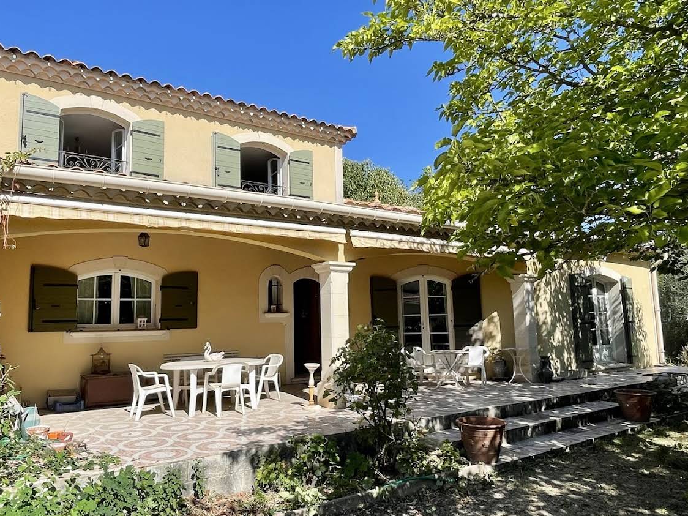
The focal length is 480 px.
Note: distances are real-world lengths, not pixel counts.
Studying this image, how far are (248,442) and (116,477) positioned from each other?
191 cm

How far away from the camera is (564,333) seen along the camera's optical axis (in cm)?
1264

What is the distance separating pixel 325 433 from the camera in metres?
6.34

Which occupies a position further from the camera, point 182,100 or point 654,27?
point 182,100

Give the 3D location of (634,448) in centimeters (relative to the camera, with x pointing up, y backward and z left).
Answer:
(-289, -751, -440)

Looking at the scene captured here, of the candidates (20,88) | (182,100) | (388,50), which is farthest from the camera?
(182,100)

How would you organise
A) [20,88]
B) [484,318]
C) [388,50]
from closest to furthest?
[388,50] < [20,88] < [484,318]

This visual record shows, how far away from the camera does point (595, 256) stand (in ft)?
17.2

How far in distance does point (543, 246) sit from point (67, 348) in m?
8.12

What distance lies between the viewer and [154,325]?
932 centimetres

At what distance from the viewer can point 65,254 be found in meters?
8.51

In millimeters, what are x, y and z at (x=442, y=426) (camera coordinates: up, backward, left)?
(-2561, -7364, -1494)

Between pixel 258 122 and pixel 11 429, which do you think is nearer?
pixel 11 429

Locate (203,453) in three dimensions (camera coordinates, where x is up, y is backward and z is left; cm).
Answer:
(-227, -548, 164)

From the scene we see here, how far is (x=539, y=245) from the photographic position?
4113 millimetres

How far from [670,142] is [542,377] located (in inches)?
363

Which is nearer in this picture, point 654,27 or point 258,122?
point 654,27

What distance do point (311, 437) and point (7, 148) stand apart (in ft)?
23.2

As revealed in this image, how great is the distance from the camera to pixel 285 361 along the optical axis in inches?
436

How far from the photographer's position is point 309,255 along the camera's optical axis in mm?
8377

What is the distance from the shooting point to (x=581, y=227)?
4895 mm

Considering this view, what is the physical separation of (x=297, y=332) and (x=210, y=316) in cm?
249

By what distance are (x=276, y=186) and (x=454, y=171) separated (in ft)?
25.4
